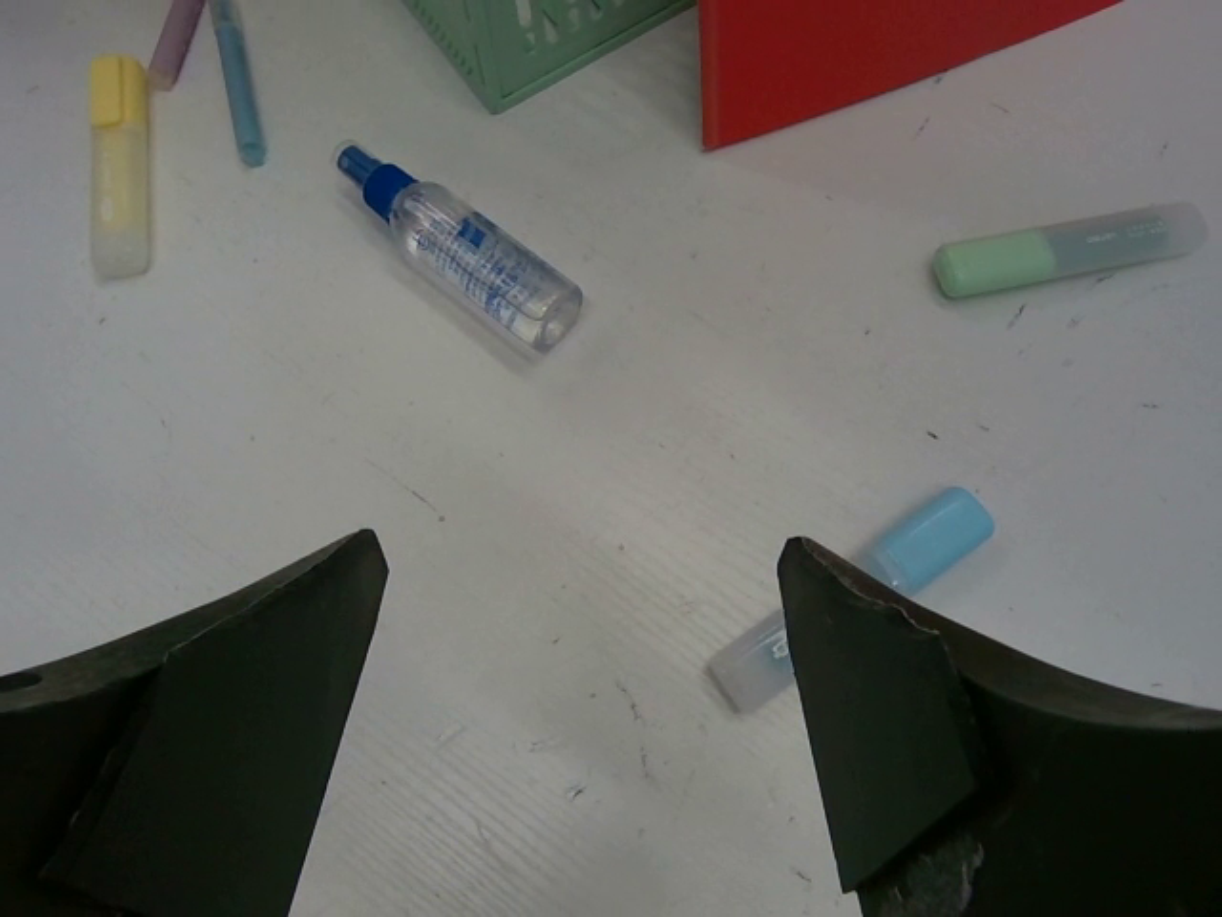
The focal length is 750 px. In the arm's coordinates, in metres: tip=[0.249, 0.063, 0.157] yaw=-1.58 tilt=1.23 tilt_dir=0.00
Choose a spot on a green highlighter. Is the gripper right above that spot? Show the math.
Green highlighter: pixel (1152, 234)
Going straight down, the gripper lands at: (600, 639)
Offset right in the image ≈ 0.234 m
Offset up in the image ≈ 0.168 m
Image right, in the arm's axes = (cos(yaw), sin(yaw)) = (cos(-1.58), sin(-1.58)) = (-0.009, -1.000)
Image up, in the arm's axes = (-sin(yaw), cos(yaw)) = (1.000, -0.009)
Move = offset right * image right + offset up * image up = 0.234 * (-0.009, -1.000) + 0.168 * (1.000, -0.009) = (0.166, -0.236) m
Goal = tip + move = (0.249, 0.063) + (0.166, -0.236) = (0.415, -0.173) m
Length of the move = sqrt(0.166^2 + (-0.236)^2) = 0.289 m
Lined up (within 0.02 m)? 0.289 >= 0.02, so no
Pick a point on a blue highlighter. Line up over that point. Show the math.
Blue highlighter: pixel (948, 526)
Going straight down, the gripper lands at: (600, 639)
Offset right in the image ≈ 0.130 m
Offset up in the image ≈ 0.039 m
Image right, in the arm's axes = (cos(yaw), sin(yaw)) = (cos(-1.58), sin(-1.58)) = (-0.009, -1.000)
Image up, in the arm's axes = (-sin(yaw), cos(yaw)) = (1.000, -0.009)
Move = offset right * image right + offset up * image up = 0.130 * (-0.009, -1.000) + 0.039 * (1.000, -0.009) = (0.038, -0.130) m
Goal = tip + move = (0.249, 0.063) + (0.038, -0.130) = (0.287, -0.067) m
Length of the move = sqrt(0.038^2 + (-0.130)^2) = 0.135 m
Already lined up (within 0.02 m)? 0.135 >= 0.02, so no
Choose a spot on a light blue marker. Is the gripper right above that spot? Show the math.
Light blue marker: pixel (239, 86)
Going straight down, the gripper lands at: (600, 639)
Offset right in the image ≈ -0.178 m
Offset up in the image ≈ 0.260 m
Image right, in the arm's axes = (cos(yaw), sin(yaw)) = (cos(-1.58), sin(-1.58)) = (-0.009, -1.000)
Image up, in the arm's axes = (-sin(yaw), cos(yaw)) = (1.000, -0.009)
Move = offset right * image right + offset up * image up = -0.178 * (-0.009, -1.000) + 0.260 * (1.000, -0.009) = (0.262, 0.176) m
Goal = tip + move = (0.249, 0.063) + (0.262, 0.176) = (0.511, 0.239) m
Length of the move = sqrt(0.262^2 + 0.176^2) = 0.316 m
Lined up (within 0.02 m)? 0.316 >= 0.02, so no
